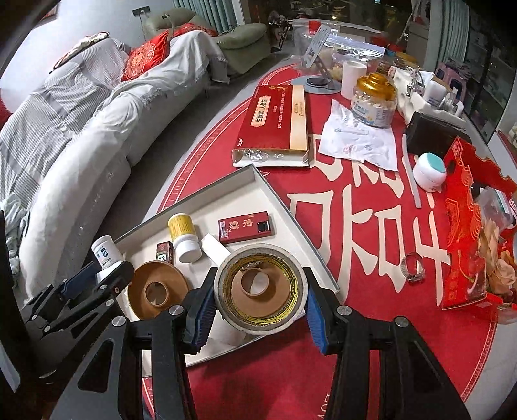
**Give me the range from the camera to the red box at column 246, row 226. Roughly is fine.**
About 10 inches from the camera.

